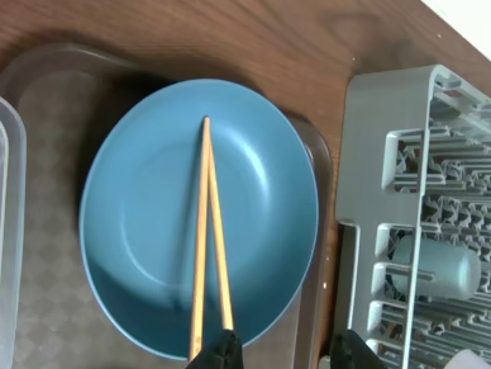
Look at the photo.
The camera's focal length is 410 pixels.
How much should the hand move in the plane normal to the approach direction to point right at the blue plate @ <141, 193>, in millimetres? 104 millimeters left, 54 millimeters down.
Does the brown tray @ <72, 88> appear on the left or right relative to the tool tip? Left.
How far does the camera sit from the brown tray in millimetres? Roughly 270 millimeters.
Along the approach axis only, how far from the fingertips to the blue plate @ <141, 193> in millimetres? Roughly 205 millimeters.
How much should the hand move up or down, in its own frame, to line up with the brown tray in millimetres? 22 millimeters up.
